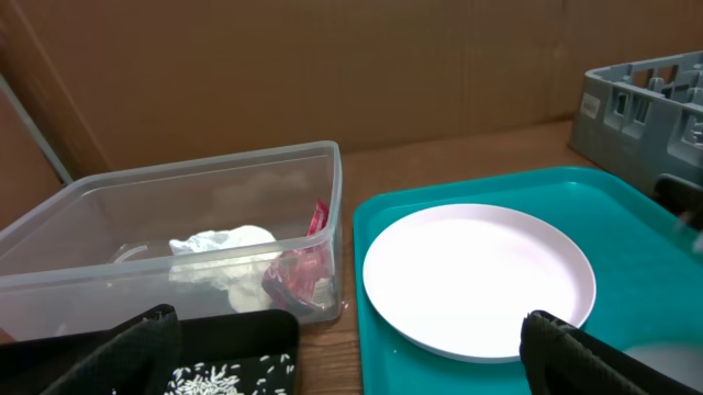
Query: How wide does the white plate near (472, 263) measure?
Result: roughly 18.0 centimeters
